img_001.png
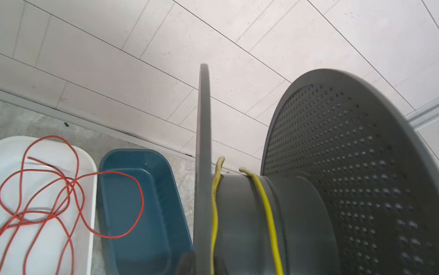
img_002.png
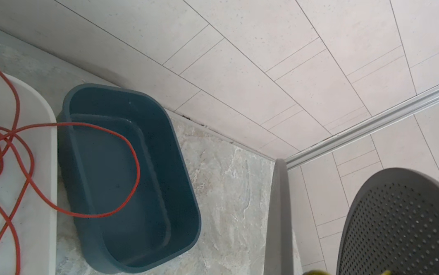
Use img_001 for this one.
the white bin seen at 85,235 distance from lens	39.7 cm
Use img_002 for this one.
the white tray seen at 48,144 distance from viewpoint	35.5 cm
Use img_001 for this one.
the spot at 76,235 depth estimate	41.5 cm
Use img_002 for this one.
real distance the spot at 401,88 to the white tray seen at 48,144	75.2 cm
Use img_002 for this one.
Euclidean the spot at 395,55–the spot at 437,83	22.6 cm
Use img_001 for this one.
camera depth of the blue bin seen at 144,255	50.0 cm
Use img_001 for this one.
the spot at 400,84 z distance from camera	65.0 cm
